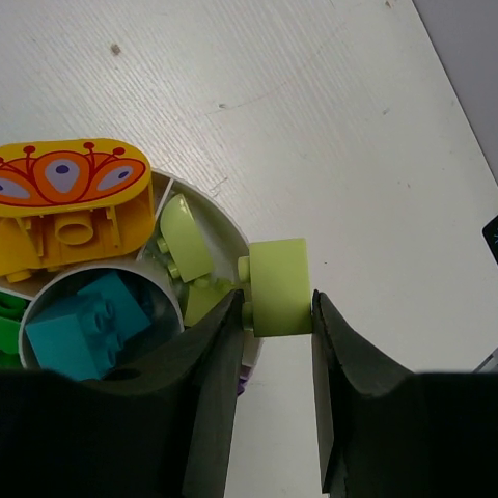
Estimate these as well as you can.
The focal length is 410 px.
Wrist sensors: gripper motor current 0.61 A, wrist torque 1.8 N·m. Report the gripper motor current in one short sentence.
The gripper motor current is 0.61 A.

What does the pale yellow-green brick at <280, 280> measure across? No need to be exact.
0.02 m

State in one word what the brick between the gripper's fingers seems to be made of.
Plastic

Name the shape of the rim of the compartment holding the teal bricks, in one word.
Round

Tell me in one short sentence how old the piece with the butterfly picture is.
I can't tell its age from the photo.

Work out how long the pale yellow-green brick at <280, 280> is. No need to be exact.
0.03 m

